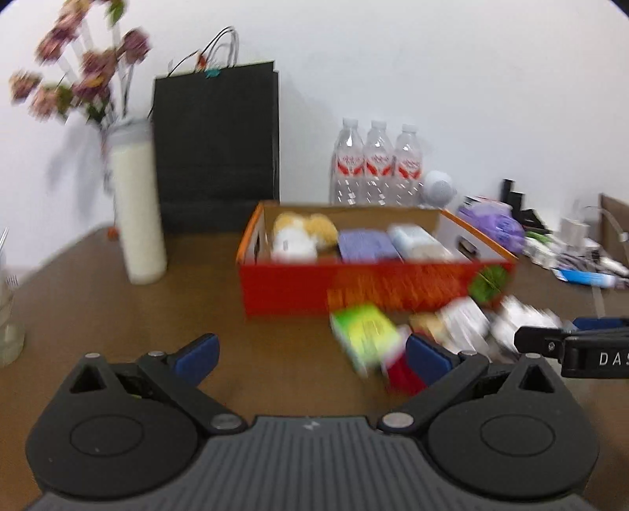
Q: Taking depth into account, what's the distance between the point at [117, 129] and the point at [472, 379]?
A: About 16.2 inches.
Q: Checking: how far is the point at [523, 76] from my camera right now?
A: I'd say 19.6 inches.
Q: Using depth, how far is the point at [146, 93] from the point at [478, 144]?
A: They're about 31.5 inches apart.
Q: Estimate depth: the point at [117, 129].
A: I'd estimate 11.0 inches.
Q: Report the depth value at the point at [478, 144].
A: Approximately 23.2 inches.
